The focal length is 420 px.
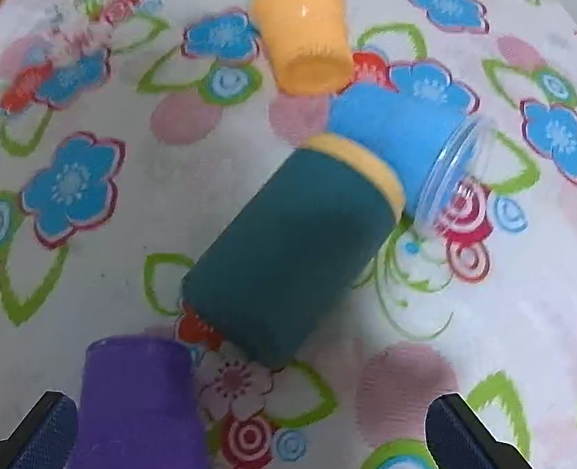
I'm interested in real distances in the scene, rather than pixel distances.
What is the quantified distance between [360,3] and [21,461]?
413 mm

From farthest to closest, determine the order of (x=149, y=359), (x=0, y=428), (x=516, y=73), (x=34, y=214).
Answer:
(x=516, y=73) > (x=34, y=214) > (x=0, y=428) > (x=149, y=359)

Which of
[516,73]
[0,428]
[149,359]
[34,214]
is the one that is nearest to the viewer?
[149,359]

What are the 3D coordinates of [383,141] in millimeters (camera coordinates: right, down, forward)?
(49, -48, 211)

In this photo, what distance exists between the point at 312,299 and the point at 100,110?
0.234 m

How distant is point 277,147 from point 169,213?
0.269 ft

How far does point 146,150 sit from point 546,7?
0.465 metres

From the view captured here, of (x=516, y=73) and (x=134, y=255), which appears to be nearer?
(x=134, y=255)

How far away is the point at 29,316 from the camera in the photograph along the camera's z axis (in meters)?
0.226

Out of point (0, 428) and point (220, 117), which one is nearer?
point (0, 428)

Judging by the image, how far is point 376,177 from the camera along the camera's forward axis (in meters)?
0.199

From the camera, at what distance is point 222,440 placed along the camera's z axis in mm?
195

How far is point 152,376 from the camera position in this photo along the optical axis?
0.164 metres

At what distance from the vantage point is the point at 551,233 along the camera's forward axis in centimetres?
24.5

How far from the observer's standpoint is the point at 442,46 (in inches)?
12.85

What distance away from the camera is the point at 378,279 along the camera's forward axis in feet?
0.766

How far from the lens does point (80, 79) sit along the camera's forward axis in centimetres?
32.2

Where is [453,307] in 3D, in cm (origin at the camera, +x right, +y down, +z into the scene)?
(9.4, 4.0, 22.5)

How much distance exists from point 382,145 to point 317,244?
0.067 metres

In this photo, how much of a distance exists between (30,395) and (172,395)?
115 millimetres

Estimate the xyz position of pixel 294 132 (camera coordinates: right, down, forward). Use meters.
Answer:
(0.005, -0.069, 0.281)

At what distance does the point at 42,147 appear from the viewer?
0.288 m

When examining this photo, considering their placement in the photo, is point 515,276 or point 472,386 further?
point 515,276
